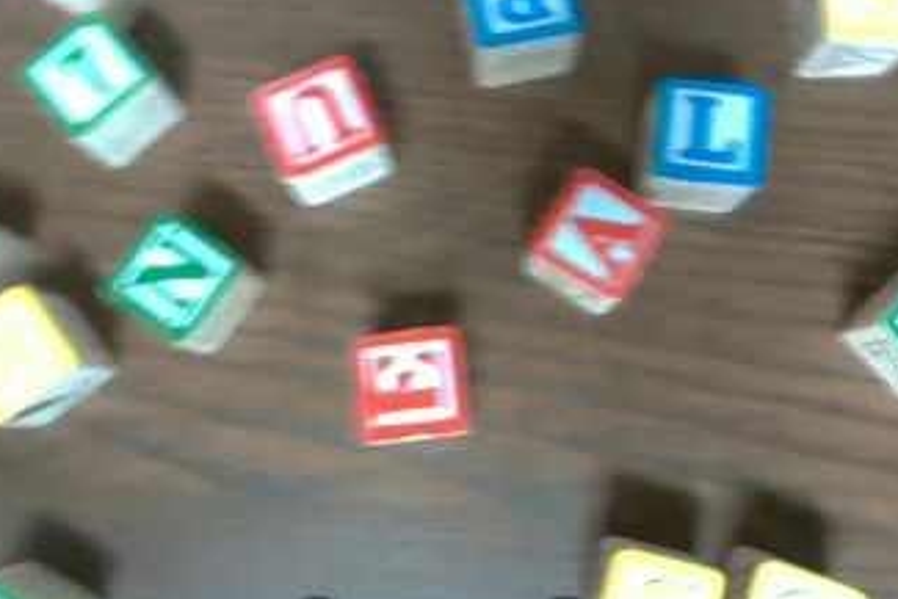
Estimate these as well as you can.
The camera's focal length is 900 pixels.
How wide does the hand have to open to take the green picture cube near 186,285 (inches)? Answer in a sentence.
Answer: A grasp on the green picture cube near 186,285 requires a jaw opening of about 1.5 in.
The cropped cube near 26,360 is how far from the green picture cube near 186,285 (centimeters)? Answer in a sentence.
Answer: The estimated distance from the cropped cube near 26,360 to the green picture cube near 186,285 is 5.1 cm.
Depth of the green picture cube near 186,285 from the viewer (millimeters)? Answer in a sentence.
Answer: Measured from the camera, the green picture cube near 186,285 is 256 mm away.
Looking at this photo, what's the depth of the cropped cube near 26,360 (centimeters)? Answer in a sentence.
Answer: The estimated depth of the cropped cube near 26,360 from the camera is 25.6 cm.
